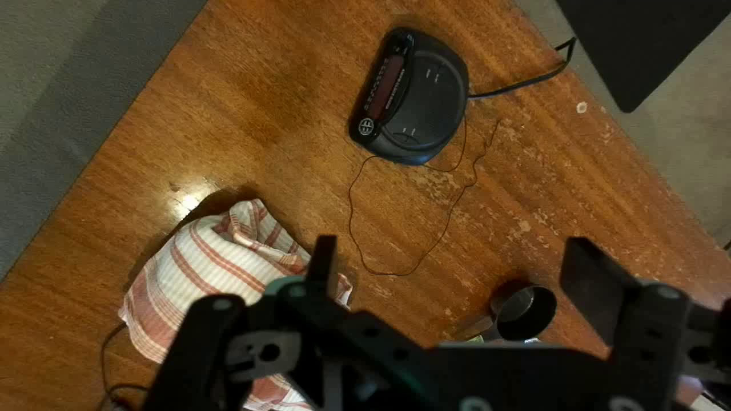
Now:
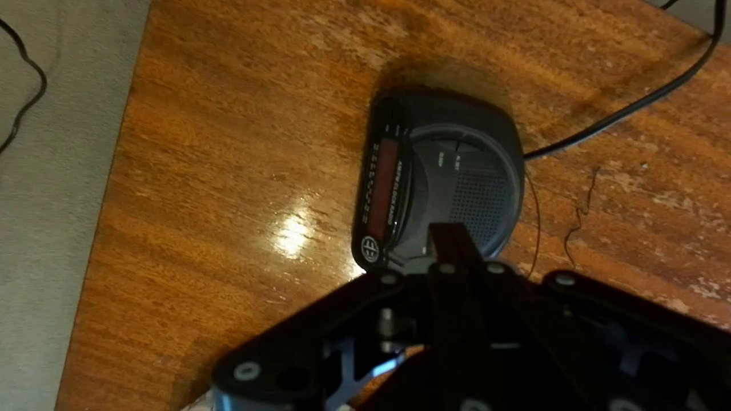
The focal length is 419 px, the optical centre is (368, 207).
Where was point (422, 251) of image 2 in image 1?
[403, 130]
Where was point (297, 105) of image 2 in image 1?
[339, 21]
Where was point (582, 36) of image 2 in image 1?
[506, 38]
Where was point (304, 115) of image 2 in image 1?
[342, 29]
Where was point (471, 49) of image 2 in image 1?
[449, 24]
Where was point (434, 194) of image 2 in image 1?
[419, 94]
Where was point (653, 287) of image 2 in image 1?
[514, 209]
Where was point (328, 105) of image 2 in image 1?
[359, 28]
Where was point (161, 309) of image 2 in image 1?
[188, 143]
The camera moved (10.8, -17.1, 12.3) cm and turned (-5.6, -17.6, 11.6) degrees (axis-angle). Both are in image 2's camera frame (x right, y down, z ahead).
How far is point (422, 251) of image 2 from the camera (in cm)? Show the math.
In image 1: (403, 130)
Lens distortion: small
With the camera's turn undone = (403, 130) rotated by (5.6, 17.6, -11.6) degrees = (519, 60)
Parallax in y = 60 - 251 = -191 px
Pixels from centre = 60 - 207 = -147 px
Depth = (focal length * move down - pixels from centre * move ahead) / parallax = (419 * (-17.1) - (-147) * 12.3) / (-191) = (-7164.9 - (-1808.1)) / (-191) = -5356.8 / (-191) = 28.0 cm
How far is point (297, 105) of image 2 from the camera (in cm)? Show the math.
In image 1: (339, 21)
Lens distortion: small
With the camera's turn undone = (339, 21) rotated by (5.6, 17.6, -11.6) degrees = (426, -36)
Parallax in y = -36 - 105 = -141 px
Pixels from centre = -36 - 207 = -243 px
Depth = (focal length * move down - pixels from centre * move ahead) / parallax = (419 * (-17.1) - (-243) * 12.3) / (-141) = (-7164.9 - (-2988.9)) / (-141) = -4176 / (-141) = 29.6 cm
